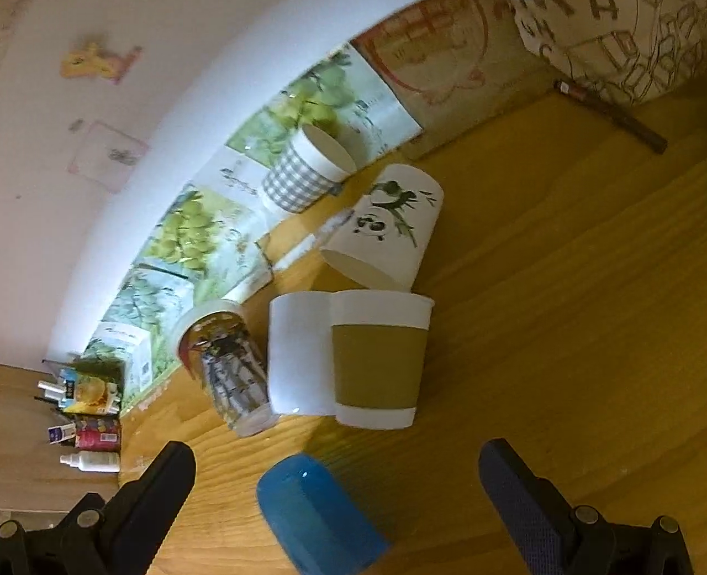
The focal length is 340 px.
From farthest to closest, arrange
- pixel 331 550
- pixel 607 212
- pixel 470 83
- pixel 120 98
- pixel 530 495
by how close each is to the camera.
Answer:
pixel 470 83 > pixel 120 98 > pixel 607 212 > pixel 331 550 > pixel 530 495

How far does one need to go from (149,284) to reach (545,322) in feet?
1.543

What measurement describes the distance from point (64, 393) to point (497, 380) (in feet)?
2.207

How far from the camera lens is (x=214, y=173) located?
328mm

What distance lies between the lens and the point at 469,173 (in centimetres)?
26.1

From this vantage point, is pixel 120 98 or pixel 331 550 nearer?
pixel 331 550

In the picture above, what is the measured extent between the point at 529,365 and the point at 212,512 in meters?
0.366

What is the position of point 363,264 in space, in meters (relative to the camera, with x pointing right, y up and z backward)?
(0.006, 0.014, -0.211)

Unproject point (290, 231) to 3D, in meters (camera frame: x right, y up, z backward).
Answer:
(-0.066, 0.061, -0.361)

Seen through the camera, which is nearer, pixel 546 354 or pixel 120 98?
pixel 546 354

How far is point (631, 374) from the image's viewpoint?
0.500ft

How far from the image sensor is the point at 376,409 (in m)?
0.190

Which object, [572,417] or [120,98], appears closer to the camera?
[572,417]

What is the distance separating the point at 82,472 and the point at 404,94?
2.661 ft

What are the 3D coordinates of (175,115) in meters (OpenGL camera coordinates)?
(-0.159, 0.167, -0.257)

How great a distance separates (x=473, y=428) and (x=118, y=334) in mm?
568

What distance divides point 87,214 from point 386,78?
1.140ft

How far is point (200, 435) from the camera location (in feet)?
1.161

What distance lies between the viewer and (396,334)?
196mm

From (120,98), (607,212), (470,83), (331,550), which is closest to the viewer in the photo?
(331,550)

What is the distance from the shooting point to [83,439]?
1.461ft

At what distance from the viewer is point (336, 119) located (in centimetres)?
32.1

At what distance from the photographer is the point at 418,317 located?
20.2 centimetres
